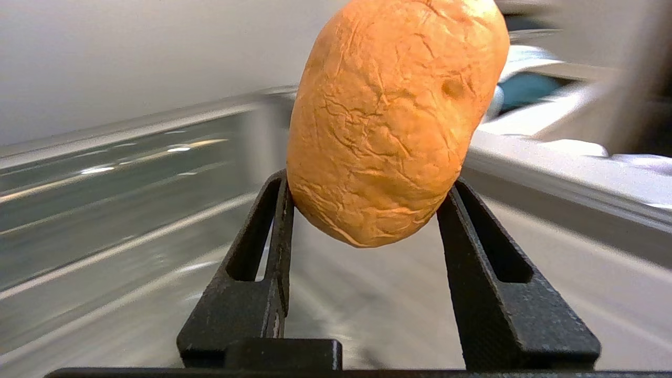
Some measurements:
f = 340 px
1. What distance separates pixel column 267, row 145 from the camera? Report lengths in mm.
493 mm.
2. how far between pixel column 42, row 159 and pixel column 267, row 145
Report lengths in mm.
253 mm.
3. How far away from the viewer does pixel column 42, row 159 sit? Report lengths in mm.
307 mm.
